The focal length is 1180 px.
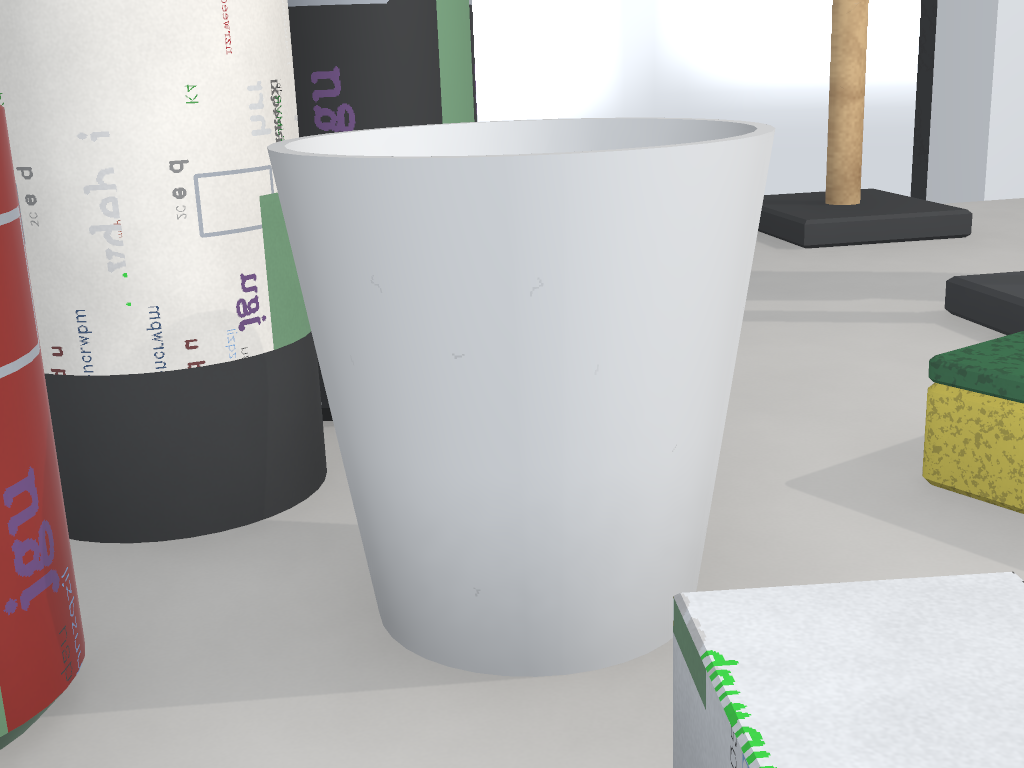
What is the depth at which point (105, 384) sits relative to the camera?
0.260m

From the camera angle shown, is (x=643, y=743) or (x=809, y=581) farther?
(x=809, y=581)

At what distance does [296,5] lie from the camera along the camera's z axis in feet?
1.040

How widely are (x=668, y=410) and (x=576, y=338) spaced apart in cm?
2.3

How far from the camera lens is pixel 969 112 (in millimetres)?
1293

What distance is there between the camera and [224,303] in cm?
26.4

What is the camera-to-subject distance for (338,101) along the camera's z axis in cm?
32.4

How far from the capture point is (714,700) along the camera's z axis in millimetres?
137

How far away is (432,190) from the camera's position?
17.3cm

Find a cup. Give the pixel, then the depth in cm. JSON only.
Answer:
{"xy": [528, 368], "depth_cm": 18.2}

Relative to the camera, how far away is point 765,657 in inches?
5.57

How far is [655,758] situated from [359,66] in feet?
0.695

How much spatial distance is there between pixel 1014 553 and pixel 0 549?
0.196 meters

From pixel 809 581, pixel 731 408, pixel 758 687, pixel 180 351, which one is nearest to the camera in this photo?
pixel 758 687

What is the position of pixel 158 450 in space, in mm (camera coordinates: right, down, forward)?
(-79, 15, 265)

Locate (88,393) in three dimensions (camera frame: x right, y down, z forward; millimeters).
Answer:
(-94, 2, 261)

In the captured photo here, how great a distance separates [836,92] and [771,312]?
22.9cm

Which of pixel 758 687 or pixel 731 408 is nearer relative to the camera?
pixel 758 687
